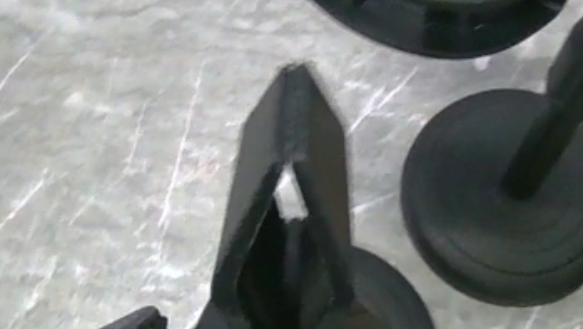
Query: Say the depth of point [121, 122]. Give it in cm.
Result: 37.5
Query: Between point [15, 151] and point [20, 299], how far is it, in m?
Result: 0.073
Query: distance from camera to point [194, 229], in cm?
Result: 35.2
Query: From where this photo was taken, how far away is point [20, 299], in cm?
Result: 34.4
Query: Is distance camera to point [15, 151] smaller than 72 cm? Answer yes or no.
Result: Yes
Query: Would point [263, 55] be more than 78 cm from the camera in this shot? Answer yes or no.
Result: No
